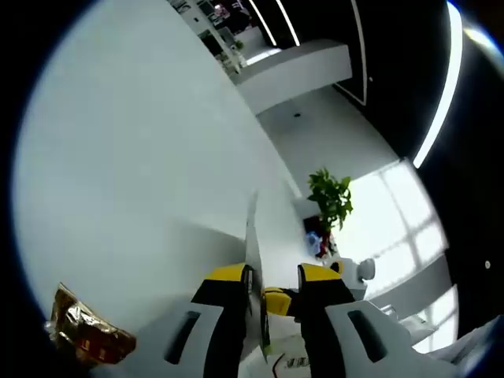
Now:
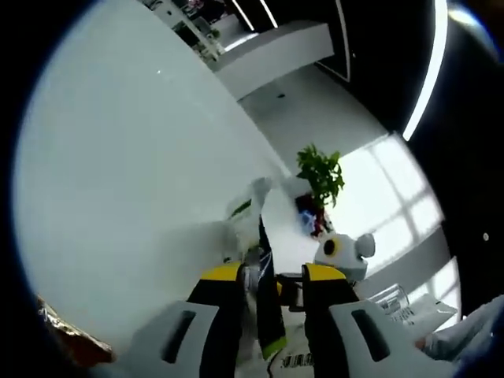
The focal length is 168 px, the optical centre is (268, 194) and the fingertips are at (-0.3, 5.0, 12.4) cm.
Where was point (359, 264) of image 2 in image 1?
[359, 285]
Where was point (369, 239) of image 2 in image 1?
[370, 263]
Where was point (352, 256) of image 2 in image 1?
[353, 278]
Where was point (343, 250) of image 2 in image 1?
[345, 272]
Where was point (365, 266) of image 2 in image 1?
[365, 288]
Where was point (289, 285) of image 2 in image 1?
[293, 297]
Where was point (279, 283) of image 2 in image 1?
[284, 295]
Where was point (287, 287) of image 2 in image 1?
[294, 301]
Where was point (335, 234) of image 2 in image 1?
[339, 257]
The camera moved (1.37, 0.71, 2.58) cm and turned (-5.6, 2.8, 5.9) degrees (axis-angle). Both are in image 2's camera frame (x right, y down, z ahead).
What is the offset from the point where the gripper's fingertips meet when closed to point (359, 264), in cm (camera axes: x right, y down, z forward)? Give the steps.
Same point in image 1: (359, 285)
Lens distortion: too large to triangulate
Estimated depth ≈ 19.0 cm
Right of the camera ≈ 12.4 cm
Down from the camera ≈ 9.5 cm
From the fingertips = (right, down, depth) - fingertips = (12.4, 9.5, 19.0) - (-0.3, 5.0, 12.4) = (12.7, 4.5, 6.6) cm
Would closing now pinch that exact spot? no
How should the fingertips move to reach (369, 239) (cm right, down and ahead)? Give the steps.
Same point in image 1: (370, 263)
Lens distortion: too large to triangulate
Estimated depth ≈ 19.5 cm
Right of the camera ≈ 13.9 cm
Down from the camera ≈ 6.2 cm
From the fingertips = (right, down, depth) - fingertips = (13.9, 6.2, 19.5) - (-0.3, 5.0, 12.4) = (14.2, 1.2, 7.1) cm
Would closing now pinch that exact spot? no
